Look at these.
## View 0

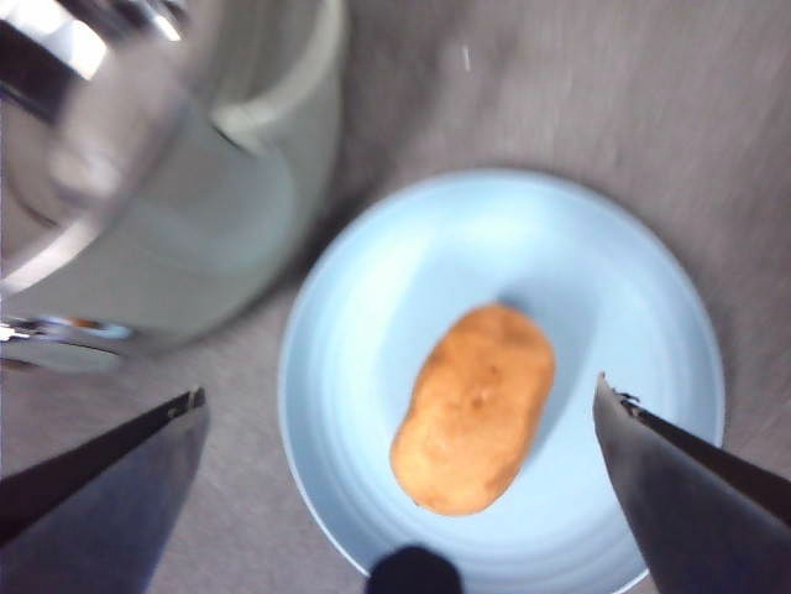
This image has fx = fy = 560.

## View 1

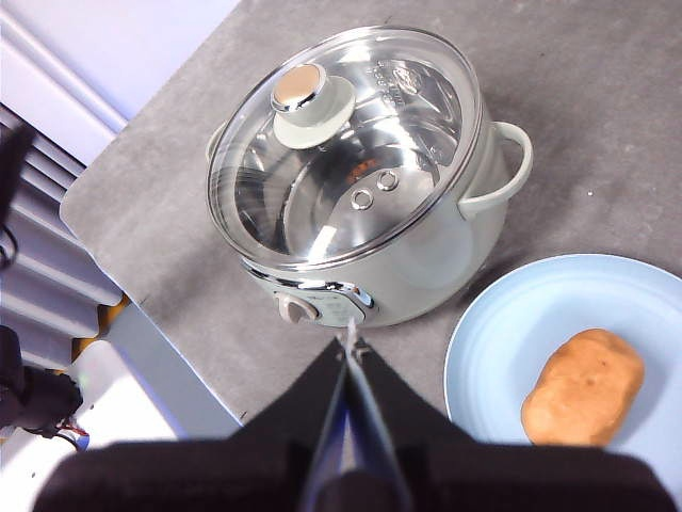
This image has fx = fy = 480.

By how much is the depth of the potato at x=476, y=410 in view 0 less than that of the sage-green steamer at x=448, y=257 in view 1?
13.7 centimetres
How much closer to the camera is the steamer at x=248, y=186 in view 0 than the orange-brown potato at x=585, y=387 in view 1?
8.0 centimetres
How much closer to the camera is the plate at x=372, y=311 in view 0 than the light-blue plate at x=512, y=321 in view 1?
9.8 centimetres
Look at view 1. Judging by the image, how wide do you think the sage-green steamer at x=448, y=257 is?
22.0 centimetres
